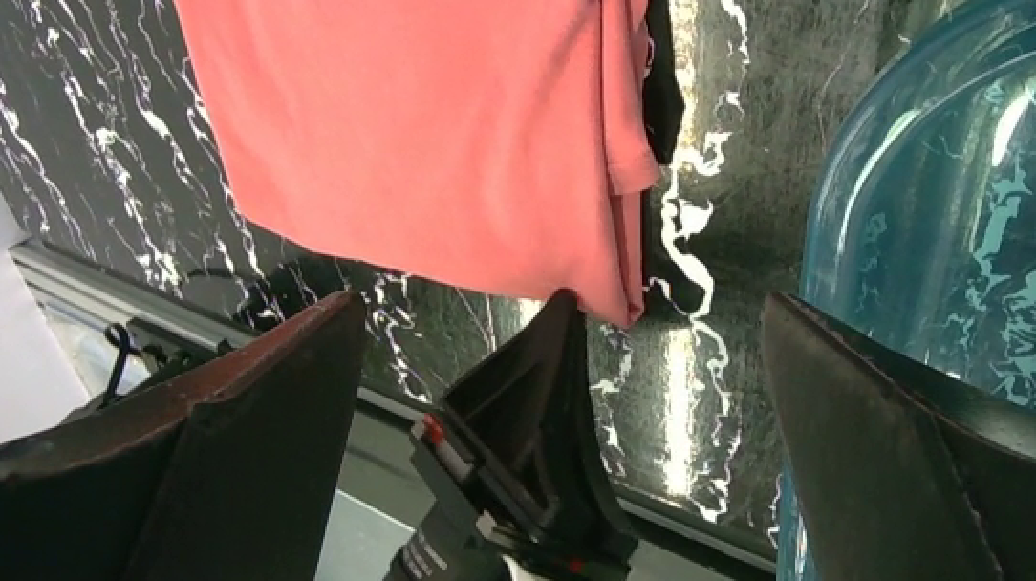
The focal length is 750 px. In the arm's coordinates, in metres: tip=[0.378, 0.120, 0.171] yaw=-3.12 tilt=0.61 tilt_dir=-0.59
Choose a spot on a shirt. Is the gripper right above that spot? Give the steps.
Shirt: at (411, 27)
Spot straight below the gripper: (786, 59)
Gap right in the image: about -0.148 m
Gap up in the image: about -0.001 m
Image right, in the arm's axes = (cos(yaw), sin(yaw)) = (cos(-3.12), sin(-3.12)) = (-1.000, -0.022)
Image up, in the arm's axes = (-sin(yaw), cos(yaw)) = (0.022, -1.000)
Move = gap right * image right + gap up * image up = -0.148 * (-1.000, -0.022) + (-0.001) * (0.022, -1.000) = (0.148, 0.004) m
New position = tip + move = (0.378, 0.120) + (0.148, 0.004) = (0.526, 0.124) m
Length of the move = sqrt(0.148^2 + 0.004^2) = 0.148 m
Lined up (within 0.02 m)? 0.148 >= 0.02, so no
